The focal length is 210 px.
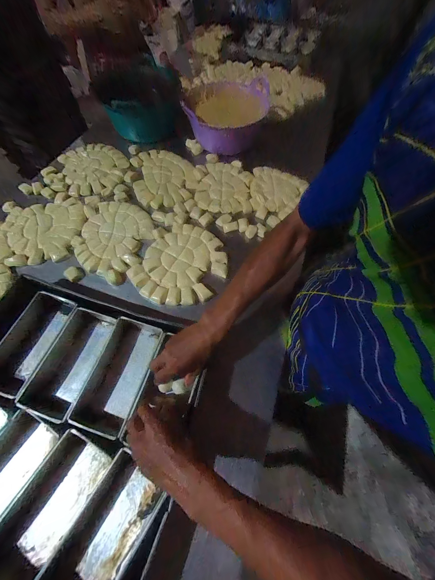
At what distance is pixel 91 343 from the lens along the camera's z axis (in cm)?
47.5

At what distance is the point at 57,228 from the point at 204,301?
1.493ft

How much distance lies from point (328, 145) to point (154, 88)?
0.815 meters

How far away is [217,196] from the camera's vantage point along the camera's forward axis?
67.3cm

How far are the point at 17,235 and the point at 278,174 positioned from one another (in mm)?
788

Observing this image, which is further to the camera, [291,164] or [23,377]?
[291,164]

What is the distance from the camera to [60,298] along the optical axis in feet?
1.540

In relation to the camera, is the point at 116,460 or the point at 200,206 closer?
the point at 116,460

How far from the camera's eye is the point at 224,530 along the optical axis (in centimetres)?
24.5

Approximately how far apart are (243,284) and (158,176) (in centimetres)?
53.3

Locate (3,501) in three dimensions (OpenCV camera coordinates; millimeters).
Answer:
(-352, 347, 353)

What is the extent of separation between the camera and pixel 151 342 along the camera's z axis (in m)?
0.473

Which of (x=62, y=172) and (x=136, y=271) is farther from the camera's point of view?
(x=62, y=172)

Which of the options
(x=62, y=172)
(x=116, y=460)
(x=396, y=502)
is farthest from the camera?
(x=62, y=172)

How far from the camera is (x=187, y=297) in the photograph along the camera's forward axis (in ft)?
1.709

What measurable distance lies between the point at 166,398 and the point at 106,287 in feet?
0.990

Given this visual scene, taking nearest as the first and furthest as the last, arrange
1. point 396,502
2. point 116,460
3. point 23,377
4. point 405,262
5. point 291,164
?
point 405,262 → point 116,460 → point 23,377 → point 396,502 → point 291,164

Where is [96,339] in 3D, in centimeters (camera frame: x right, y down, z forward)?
(-26.9, 11.1, 47.8)

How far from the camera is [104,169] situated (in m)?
0.691

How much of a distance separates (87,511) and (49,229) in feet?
2.041

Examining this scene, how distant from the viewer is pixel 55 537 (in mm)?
337

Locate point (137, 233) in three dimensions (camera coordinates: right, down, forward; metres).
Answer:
(-0.220, -0.156, 0.594)

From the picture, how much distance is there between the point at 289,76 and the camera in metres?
1.024
